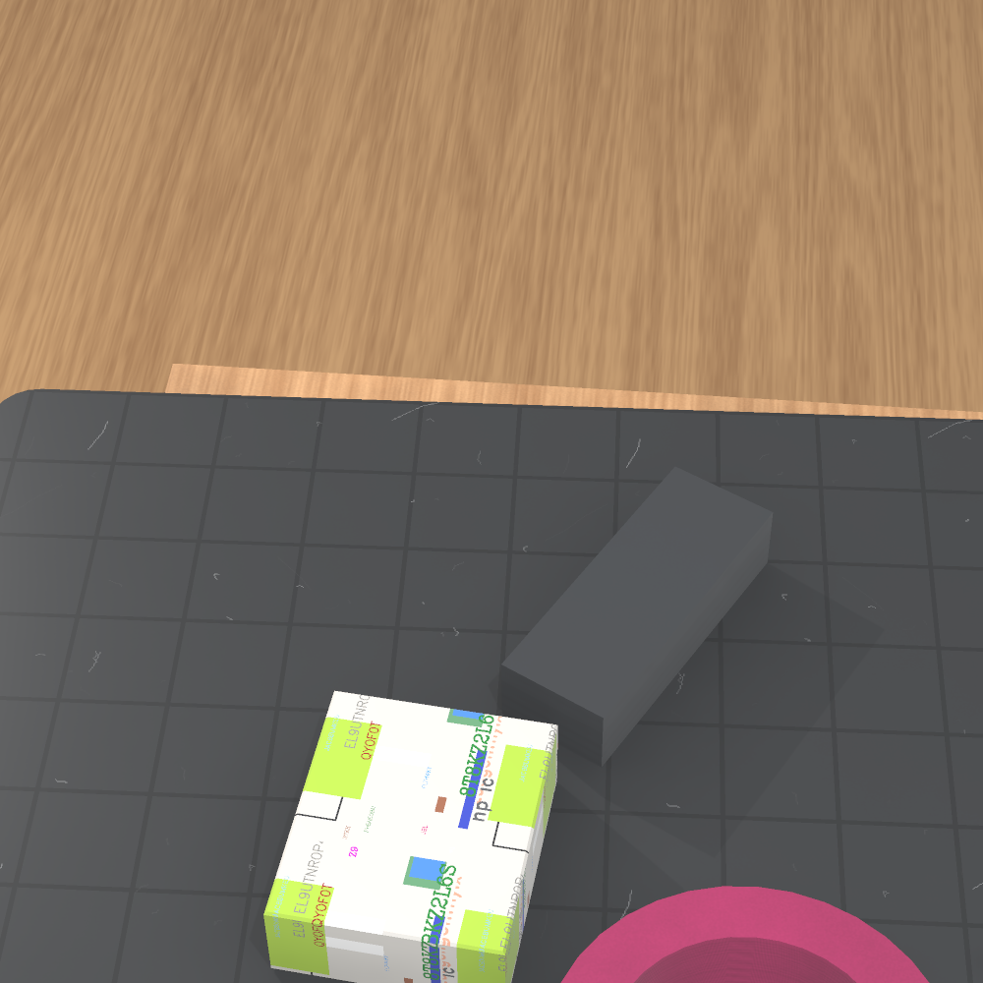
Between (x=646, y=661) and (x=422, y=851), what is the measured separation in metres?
0.100

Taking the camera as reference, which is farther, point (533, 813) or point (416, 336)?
point (416, 336)

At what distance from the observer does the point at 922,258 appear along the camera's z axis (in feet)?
6.521

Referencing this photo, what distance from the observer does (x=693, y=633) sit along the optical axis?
0.759 meters

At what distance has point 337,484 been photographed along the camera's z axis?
2.696ft

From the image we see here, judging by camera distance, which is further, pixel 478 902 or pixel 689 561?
pixel 689 561

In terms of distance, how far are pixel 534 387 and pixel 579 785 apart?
0.178 m

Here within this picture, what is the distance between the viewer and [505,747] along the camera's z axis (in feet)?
2.315

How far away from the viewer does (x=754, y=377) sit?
74.38 inches

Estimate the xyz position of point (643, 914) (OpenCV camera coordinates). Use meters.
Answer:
(0.041, 0.115, 0.643)

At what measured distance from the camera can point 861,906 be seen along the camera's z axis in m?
0.700

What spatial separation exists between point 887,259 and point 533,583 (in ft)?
4.133

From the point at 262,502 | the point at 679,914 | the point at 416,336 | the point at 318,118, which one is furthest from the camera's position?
the point at 318,118

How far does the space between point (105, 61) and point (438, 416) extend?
1435 mm

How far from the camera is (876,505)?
31.98 inches

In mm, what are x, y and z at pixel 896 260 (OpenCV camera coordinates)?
(340, -193, 1985)

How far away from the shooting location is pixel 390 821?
68.8cm
